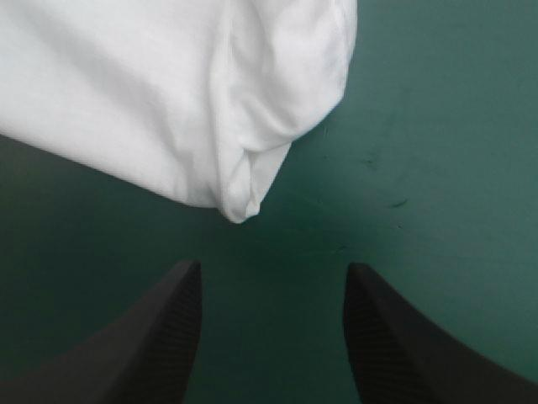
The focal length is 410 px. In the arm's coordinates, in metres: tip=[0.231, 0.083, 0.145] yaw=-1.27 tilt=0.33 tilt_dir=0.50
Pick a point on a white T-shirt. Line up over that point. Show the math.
White T-shirt: at (183, 98)
Where the gripper would land: (280, 249)
Gap right in the picture ≈ -0.041 m
Gap up in the picture ≈ 0.065 m
Picture right, in the arm's axes = (cos(yaw), sin(yaw)) = (cos(-1.27), sin(-1.27)) = (0.296, -0.955)
Picture up, in the arm's axes = (-sin(yaw), cos(yaw)) = (0.955, 0.296)
Move = gap right × picture right + gap up × picture up = -0.041 × (0.296, -0.955) + 0.065 × (0.955, 0.296) = (0.050, 0.058) m
Target = tip + move = (0.231, 0.083) + (0.050, 0.058) = (0.281, 0.141) m
Distance to move = √(0.050² + 0.058²) = 0.077 m
Already lined up (within 0.02 m)? 0.077 ≥ 0.02, so no
